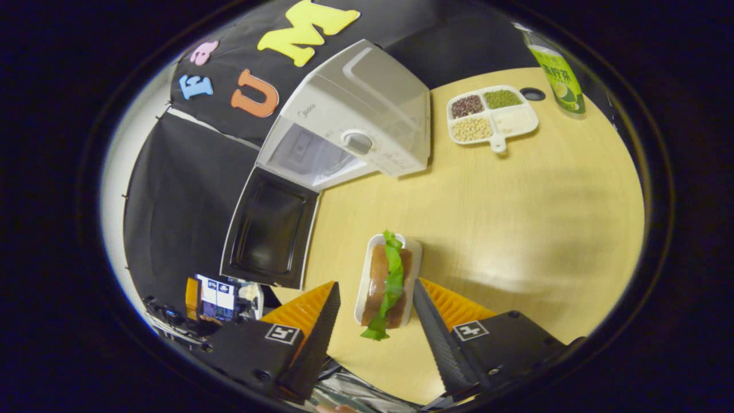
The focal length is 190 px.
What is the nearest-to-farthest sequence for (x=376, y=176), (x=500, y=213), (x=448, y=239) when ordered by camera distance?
(x=500, y=213), (x=448, y=239), (x=376, y=176)

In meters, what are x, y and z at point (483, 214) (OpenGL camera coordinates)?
(0.138, -0.006, -0.193)

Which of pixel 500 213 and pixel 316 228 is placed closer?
pixel 500 213

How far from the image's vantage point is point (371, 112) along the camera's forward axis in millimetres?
197

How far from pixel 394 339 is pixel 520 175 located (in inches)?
11.98

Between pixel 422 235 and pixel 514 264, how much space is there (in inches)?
5.45

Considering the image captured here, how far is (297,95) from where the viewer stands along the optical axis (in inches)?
6.31

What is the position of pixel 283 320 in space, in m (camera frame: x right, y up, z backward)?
(-0.049, -0.070, -0.077)

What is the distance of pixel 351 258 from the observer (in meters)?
0.352

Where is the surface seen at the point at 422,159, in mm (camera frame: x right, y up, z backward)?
(80, 87, -263)

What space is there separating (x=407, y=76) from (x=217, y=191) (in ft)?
4.415

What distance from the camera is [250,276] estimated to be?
14.63 inches

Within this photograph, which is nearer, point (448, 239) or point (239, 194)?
point (448, 239)

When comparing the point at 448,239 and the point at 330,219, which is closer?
the point at 448,239

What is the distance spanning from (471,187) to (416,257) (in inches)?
5.07

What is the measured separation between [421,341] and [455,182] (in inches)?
10.06

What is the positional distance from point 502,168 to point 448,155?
0.098m

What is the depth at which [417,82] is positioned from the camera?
31.7cm

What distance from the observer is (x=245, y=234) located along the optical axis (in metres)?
0.396

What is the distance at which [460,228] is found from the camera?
0.691 ft

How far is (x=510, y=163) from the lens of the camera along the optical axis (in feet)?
0.591

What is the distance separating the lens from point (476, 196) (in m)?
0.209

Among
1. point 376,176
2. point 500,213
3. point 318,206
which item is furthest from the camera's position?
point 318,206
